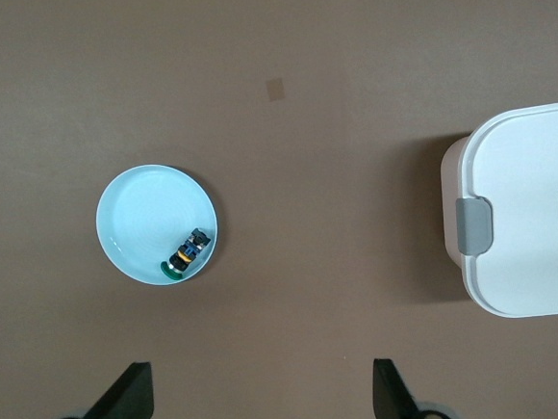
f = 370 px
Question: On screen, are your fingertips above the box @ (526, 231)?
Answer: No.

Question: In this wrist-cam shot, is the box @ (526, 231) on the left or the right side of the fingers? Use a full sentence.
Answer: From the hand's current position, the box @ (526, 231) is to the right.

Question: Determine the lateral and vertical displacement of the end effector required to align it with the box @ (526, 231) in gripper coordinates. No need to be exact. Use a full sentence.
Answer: The in-plane displacement from the gripper axis to the box @ (526, 231) amounts to 27 cm right and 3 cm up.

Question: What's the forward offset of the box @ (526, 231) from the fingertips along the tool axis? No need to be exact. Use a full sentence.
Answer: The box @ (526, 231) lies ahead of the gripper tips, along the gripper axis, by 25 cm.

